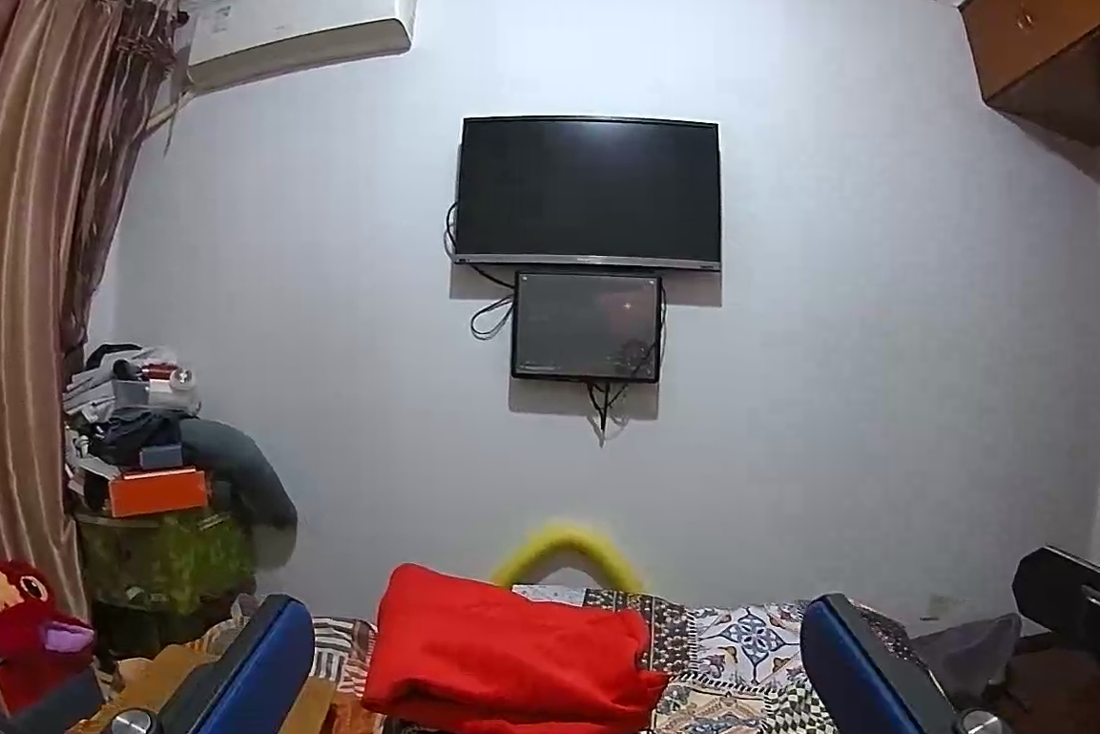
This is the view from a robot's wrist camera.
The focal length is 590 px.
Q: Where along the depth axis is the bright red folded garment, counting from the camera?
A. 0.4 metres
B. 0.7 metres
C. 1.2 metres
A: A
Q: Where along the depth axis is the black flat television, counting from the camera?
A. 0.7 metres
B. 0.3 metres
C. 1.5 metres
A: C
Q: Where along the depth axis is the smaller dark screen, counting from the camera?
A. 0.8 metres
B. 2.9 metres
C. 1.6 metres
D. 0.4 metres
A: C
Q: Where along the depth axis is the yellow curved foam bar, counting from the camera?
A. 2.5 metres
B. 1.7 metres
C. 1.1 metres
D. 0.7 metres
A: B
Q: I need the width of the smaller dark screen.
A. 0.4 metres
B. 0.2 metres
A: A
